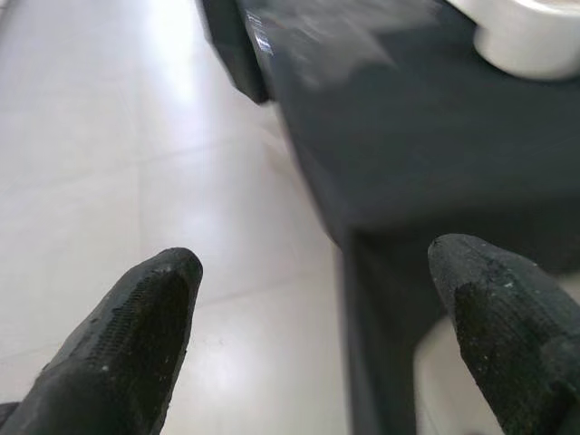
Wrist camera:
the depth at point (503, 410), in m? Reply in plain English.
From the viewpoint of this photo, point (503, 410) is 0.07 m away.
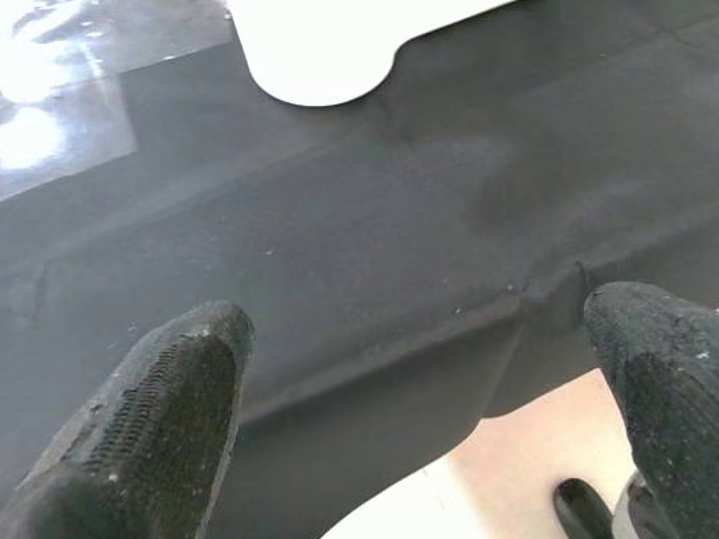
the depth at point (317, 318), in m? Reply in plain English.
From the viewpoint of this photo, point (317, 318) is 0.18 m away.
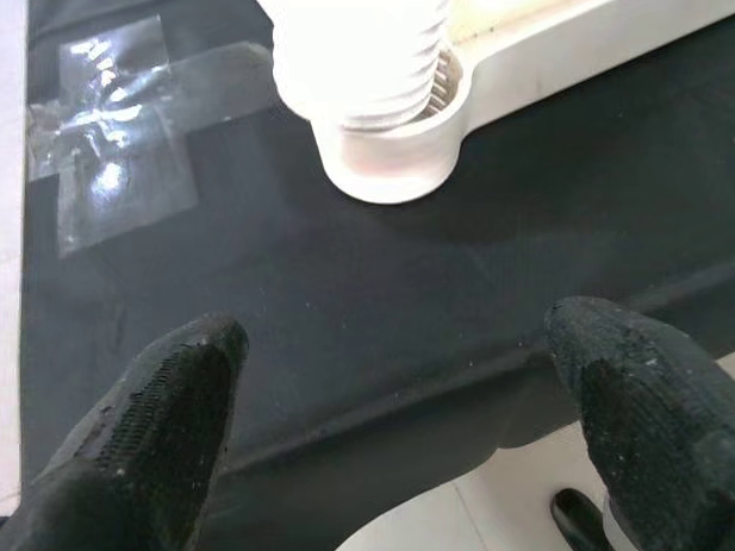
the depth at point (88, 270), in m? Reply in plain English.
From the viewpoint of this photo, point (88, 270) is 0.27 m away.
